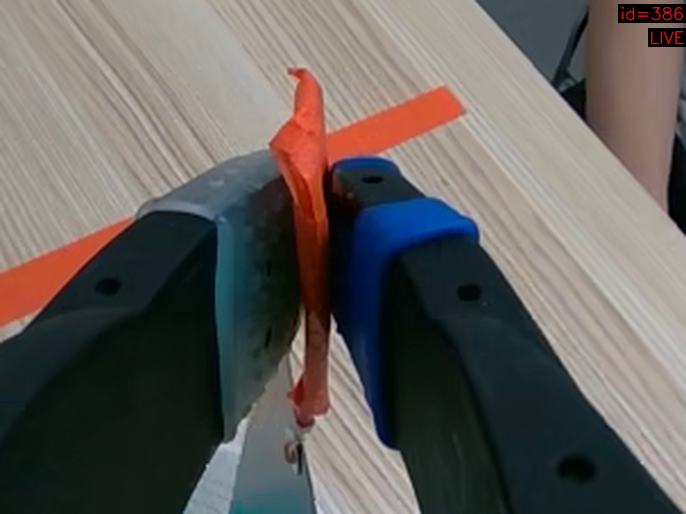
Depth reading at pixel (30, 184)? 0.364 metres, roughly.
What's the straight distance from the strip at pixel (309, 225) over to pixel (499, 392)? About 0.050 metres, straight-line.
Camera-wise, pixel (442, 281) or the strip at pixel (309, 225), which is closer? Going with pixel (442, 281).
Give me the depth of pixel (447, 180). Approximately 0.430 metres.
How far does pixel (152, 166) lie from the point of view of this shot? About 0.385 metres.
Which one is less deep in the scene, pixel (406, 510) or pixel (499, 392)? Closer: pixel (499, 392)
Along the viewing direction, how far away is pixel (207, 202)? It's roughly 0.106 metres from the lens.
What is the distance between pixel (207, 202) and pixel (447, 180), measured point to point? Best guess: 0.332 metres.
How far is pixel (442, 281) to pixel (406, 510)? The distance is about 0.269 metres.
